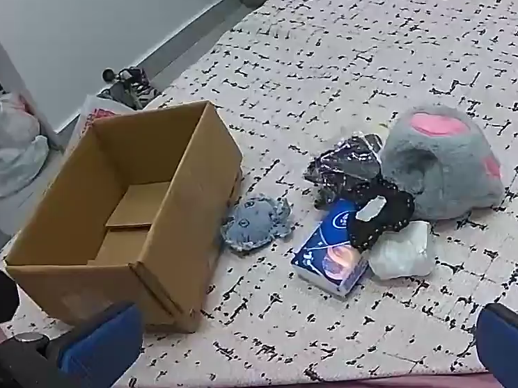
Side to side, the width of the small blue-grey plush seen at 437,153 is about 84 mm.
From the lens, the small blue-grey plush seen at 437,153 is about 371 mm away.
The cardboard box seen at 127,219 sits 529 mm from the camera.
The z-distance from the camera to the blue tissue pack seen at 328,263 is 387 mm.
